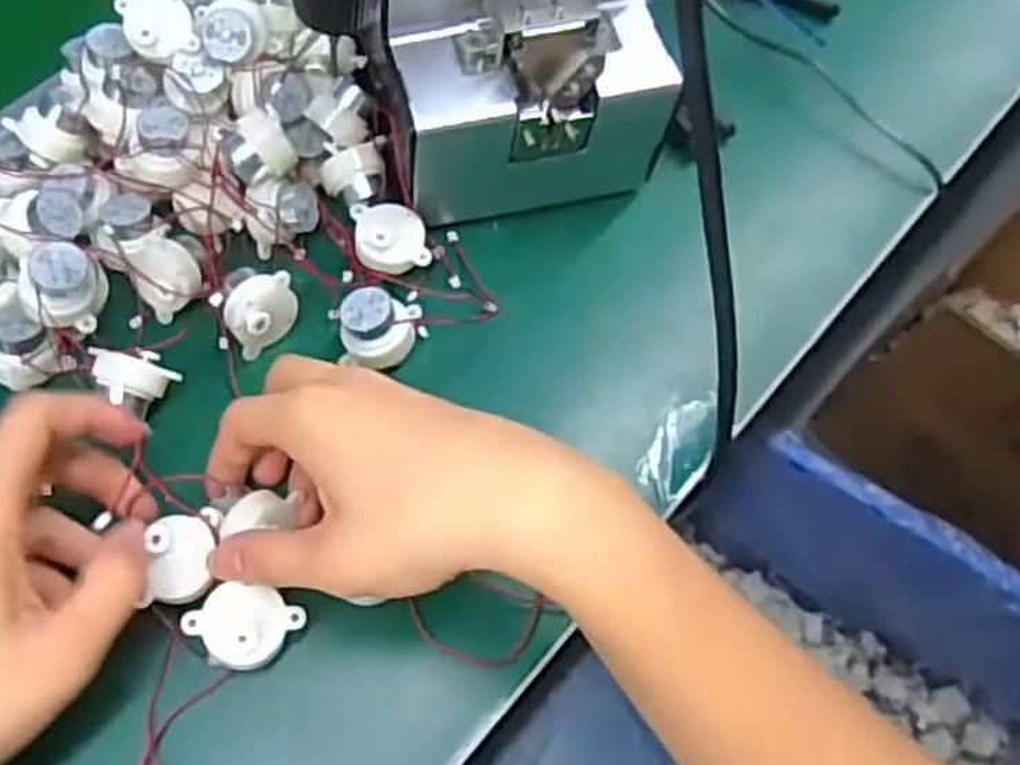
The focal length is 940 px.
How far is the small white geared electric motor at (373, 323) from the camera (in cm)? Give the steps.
Opposite edges: (379, 286), (379, 371)
Actual span ~ 3.8 cm
Span in pixels = 371 - 286 = 85 px
Depth = focal length * actual span / span in pixels = 940 * 3.8 / 85 = 42.0 cm
